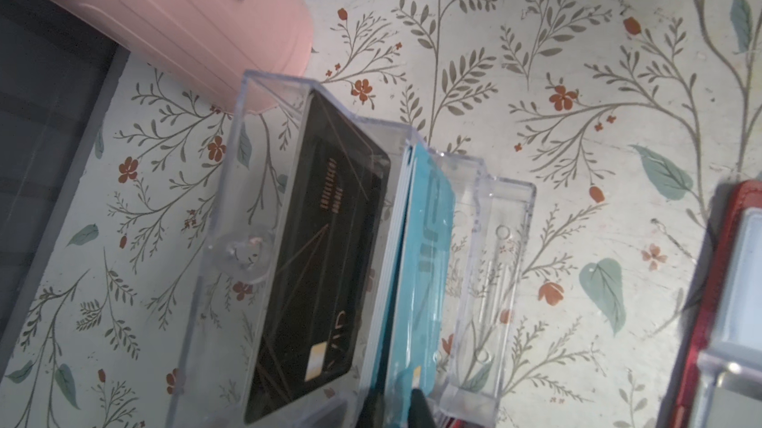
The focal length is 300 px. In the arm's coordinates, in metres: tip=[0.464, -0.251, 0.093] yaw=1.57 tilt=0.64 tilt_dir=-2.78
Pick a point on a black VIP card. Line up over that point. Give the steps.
Black VIP card: pixel (306, 338)
Spot straight below the gripper: (394, 402)
Gap right in the image ≈ -0.025 m
Gap up in the image ≈ 0.021 m
Image right, in the arm's axes = (cos(yaw), sin(yaw)) = (cos(1.57), sin(1.57)) = (0.001, 1.000)
Image up, in the arm's axes = (-sin(yaw), cos(yaw)) = (-1.000, 0.001)
Move = gap right × image right + gap up × image up = -0.025 × (0.001, 1.000) + 0.021 × (-1.000, 0.001) = (-0.021, -0.025) m
Goal = tip + move = (0.464, -0.251) + (-0.021, -0.025) = (0.443, -0.276) m
Length of the move = √((-0.021)² + (-0.025)²) = 0.033 m
Lined up to begin with (within 0.02 m)? 0.033 ≥ 0.02, so no
